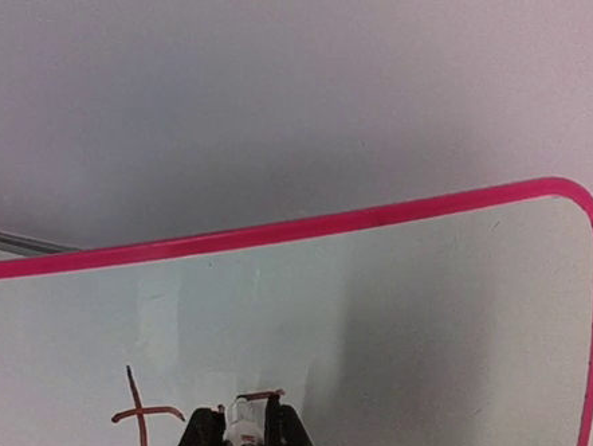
> I need to know which is nearer the camera, the spot at pixel x=192, y=12 or the spot at pixel x=108, y=207.
Of the spot at pixel x=192, y=12 and the spot at pixel x=108, y=207, the shallower in depth is the spot at pixel x=192, y=12.
> Need depth of the spot at pixel x=588, y=57 from the camera. Give it in cm.
Seen from the camera, the spot at pixel x=588, y=57 lies at a depth of 26.6 centimetres.
> camera to the spot at pixel x=474, y=347 distance pls
Give it in cm.
From where the picture was taken, the spot at pixel x=474, y=347 is about 13.6 centimetres away.
> What's the distance from my viewpoint to the spot at pixel x=208, y=70 in cm?
The range from the camera to the spot at pixel x=208, y=70 is 37.4 centimetres.
> What is the depth value of the spot at pixel x=108, y=359 in cm?
The distance from the camera to the spot at pixel x=108, y=359 is 13.5 centimetres.
